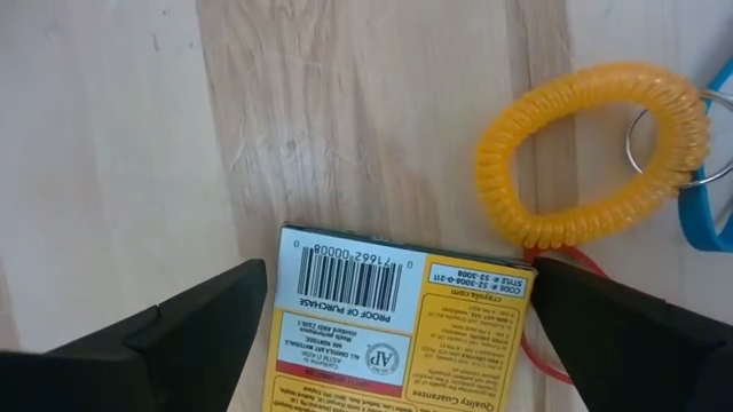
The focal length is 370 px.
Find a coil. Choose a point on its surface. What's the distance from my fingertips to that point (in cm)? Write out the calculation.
Where the fingertips would meet: at (403, 274), depth ~ 11.0 cm
Coil: at (639, 84), depth ~ 8.3 cm
Forward = object depth - fingertip depth = 8.3 - 11.0 = -2.7 cm
Right of the fingertips ~ 5.1 cm
Down from the fingertips ~ -4.8 cm
Distance = sqrt(forward**2 + right**2 + down**2) = sqrt((-2.7)**2 + 5.1**2 + (-4.8)**2) = 7.5 cm
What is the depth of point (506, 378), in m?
0.097
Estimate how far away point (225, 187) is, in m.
0.111
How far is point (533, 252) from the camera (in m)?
0.098
